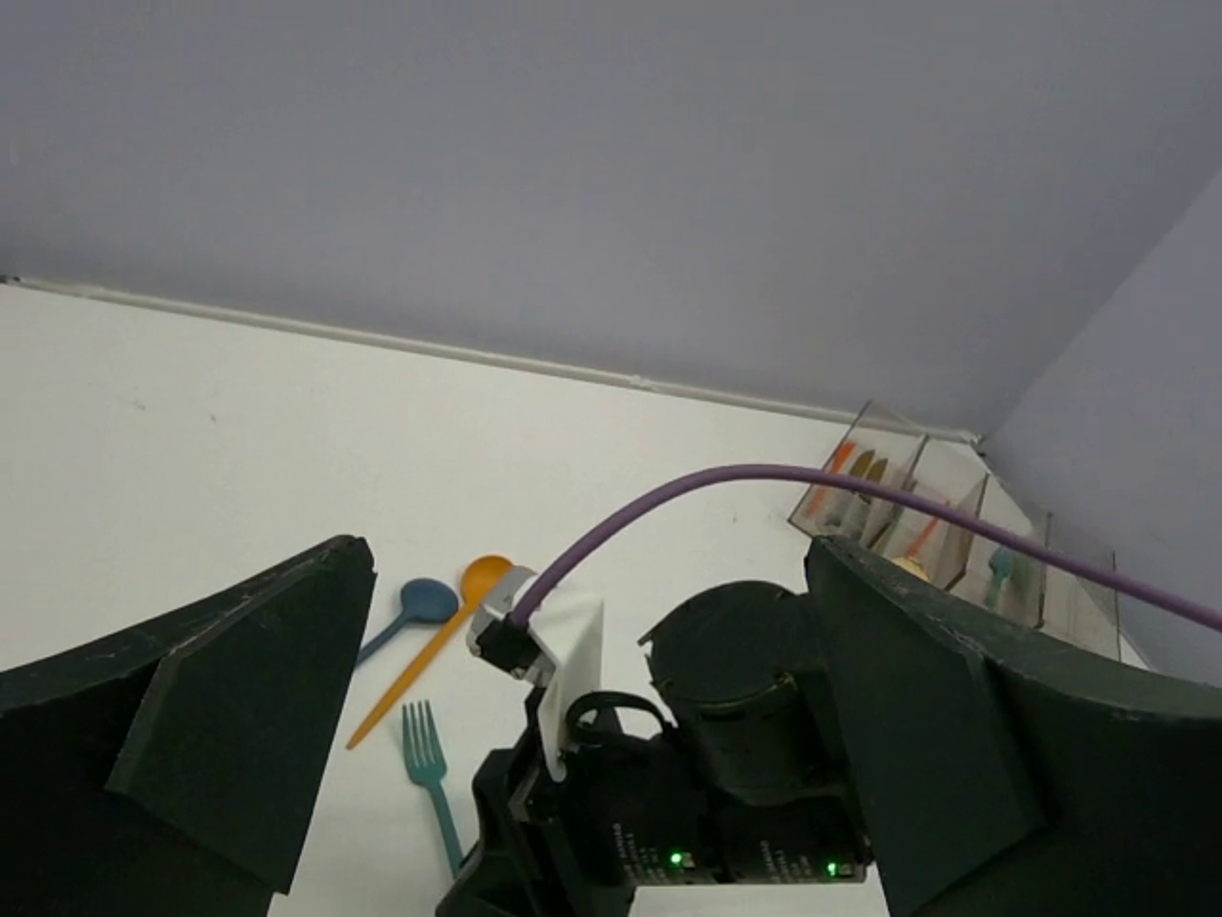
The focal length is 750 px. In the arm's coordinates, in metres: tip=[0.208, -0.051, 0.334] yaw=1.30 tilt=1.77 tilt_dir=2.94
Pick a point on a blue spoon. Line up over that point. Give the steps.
Blue spoon: at (426, 600)
Where the gripper would land: below the image
Offset right in the image ≈ -0.022 m
Offset up in the image ≈ 0.245 m
Image right, in the arm's axes = (cos(yaw), sin(yaw)) = (cos(1.30), sin(1.30)) = (0.267, 0.964)
Image up, in the arm's axes = (-sin(yaw), cos(yaw)) = (-0.964, 0.267)
Move = offset right · image right + offset up · image up = -0.022 · (0.267, 0.964) + 0.245 · (-0.964, 0.267) = (-0.242, 0.044) m
New position = tip + move = (0.208, -0.051) + (-0.242, 0.044) = (-0.034, -0.007) m
Length of the move = √((-0.242)² + 0.044²) = 0.246 m
Already lined up (within 0.02 m)? 0.246 ≥ 0.02, so no
